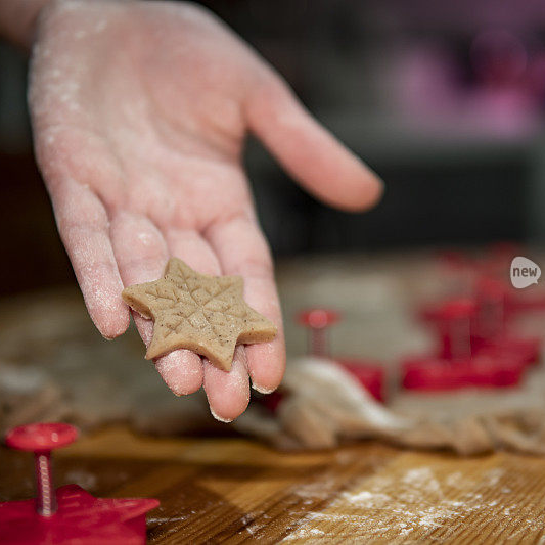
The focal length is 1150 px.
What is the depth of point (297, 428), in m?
0.471
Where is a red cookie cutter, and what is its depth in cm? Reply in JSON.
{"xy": [54, 505], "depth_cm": 37.9}
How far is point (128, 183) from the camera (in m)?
0.471
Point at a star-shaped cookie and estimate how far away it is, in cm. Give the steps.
Location: (197, 313)
Edge pixels: (122, 292), (273, 335)
Apparent size = √((273 − 122)² + (335 − 292)²) = 157 px
Physical size ≈ 5.7 cm
Depth = focal length × physical size ÷ apparent size = 1150 × 5.7 ÷ 157 = 41.8 cm
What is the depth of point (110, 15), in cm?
51.5
